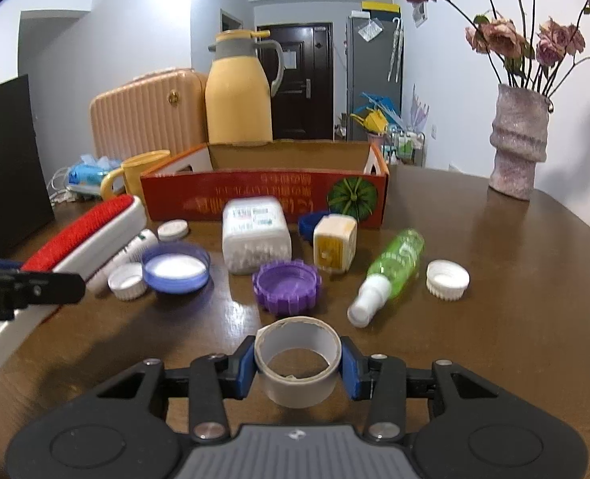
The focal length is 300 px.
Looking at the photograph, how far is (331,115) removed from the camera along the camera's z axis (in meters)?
4.26

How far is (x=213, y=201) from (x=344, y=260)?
0.19 meters

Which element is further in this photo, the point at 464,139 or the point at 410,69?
the point at 410,69

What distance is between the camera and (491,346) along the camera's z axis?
0.594 ft

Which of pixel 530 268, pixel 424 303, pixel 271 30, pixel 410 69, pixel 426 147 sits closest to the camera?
pixel 424 303

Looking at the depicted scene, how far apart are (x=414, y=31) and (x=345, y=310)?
2.66 meters

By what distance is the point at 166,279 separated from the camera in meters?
0.23

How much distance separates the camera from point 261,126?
585 millimetres

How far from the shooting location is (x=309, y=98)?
4193 mm

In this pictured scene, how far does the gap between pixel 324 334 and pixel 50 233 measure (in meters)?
0.54

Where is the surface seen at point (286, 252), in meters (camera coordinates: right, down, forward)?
(-0.008, 0.012, 0.272)

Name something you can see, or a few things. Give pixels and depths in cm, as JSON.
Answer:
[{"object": "purple cap", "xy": [287, 286], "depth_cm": 23.7}, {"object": "yellow cube", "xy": [334, 242], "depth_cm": 25.9}, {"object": "white pill jar", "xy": [255, 234], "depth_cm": 26.4}, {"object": "white cap", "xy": [448, 280], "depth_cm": 23.4}, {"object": "tape roll", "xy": [298, 366], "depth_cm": 18.0}, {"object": "green spray bottle", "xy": [394, 270], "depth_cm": 23.1}]

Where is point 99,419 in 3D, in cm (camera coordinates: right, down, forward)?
(-4.5, 3.9, 4.7)

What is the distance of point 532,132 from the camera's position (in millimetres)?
418

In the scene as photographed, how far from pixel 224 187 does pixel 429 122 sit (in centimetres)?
190.4

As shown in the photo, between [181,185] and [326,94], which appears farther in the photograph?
[326,94]

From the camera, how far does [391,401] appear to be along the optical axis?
65mm

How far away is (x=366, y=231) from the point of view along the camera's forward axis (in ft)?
1.14
